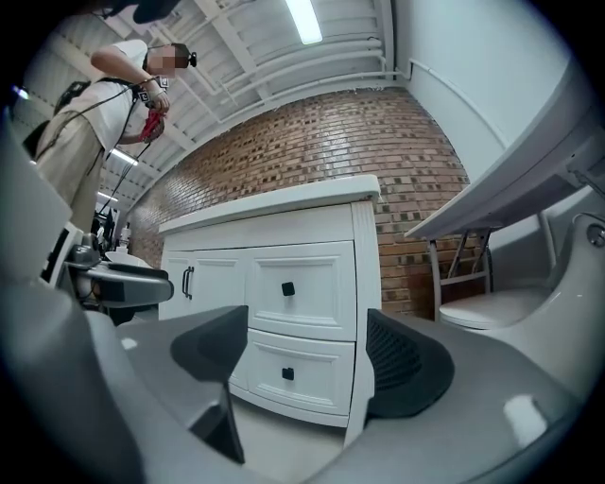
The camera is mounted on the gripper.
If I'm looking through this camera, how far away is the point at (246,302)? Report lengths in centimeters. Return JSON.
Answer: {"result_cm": 35.9}
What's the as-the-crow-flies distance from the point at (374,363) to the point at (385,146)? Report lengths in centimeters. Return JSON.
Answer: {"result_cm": 114.6}
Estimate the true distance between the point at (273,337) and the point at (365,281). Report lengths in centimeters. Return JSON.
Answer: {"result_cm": 25.8}
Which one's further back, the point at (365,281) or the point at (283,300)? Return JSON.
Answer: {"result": "point at (283,300)"}
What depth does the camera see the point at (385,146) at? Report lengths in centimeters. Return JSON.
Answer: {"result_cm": 79.5}
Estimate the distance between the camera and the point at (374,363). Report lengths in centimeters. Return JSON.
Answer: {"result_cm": 6.6}
